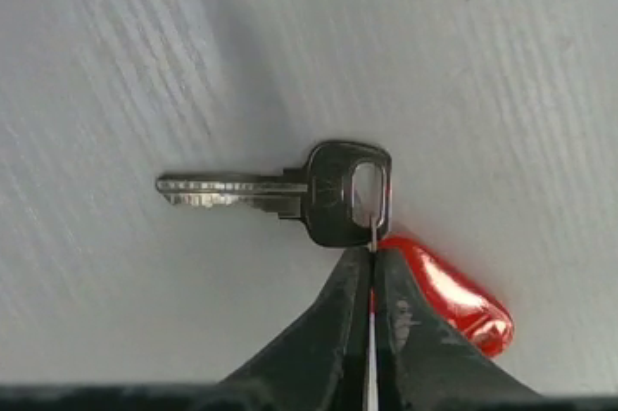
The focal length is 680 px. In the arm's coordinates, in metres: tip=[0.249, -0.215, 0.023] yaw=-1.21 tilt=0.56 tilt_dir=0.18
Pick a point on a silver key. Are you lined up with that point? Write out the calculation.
Silver key: pixel (273, 190)
Going straight down, the gripper lands at: (366, 241)
Offset right in the picture ≈ -0.021 m
Offset up in the picture ≈ 0.014 m
Picture right, in the arm's axes = (cos(yaw), sin(yaw)) = (cos(-1.21), sin(-1.21)) = (0.353, -0.936)
Picture up, in the arm's axes = (-sin(yaw), cos(yaw)) = (0.936, 0.353)
Move = offset right × picture right + offset up × picture up = -0.021 × (0.353, -0.936) + 0.014 × (0.936, 0.353) = (0.006, 0.025) m
Goal = tip + move = (0.249, -0.215) + (0.006, 0.025) = (0.255, -0.190) m
Distance to move = √(0.006² + 0.025²) = 0.026 m
Lined up (within 0.02 m)? 0.026 ≥ 0.02, so no
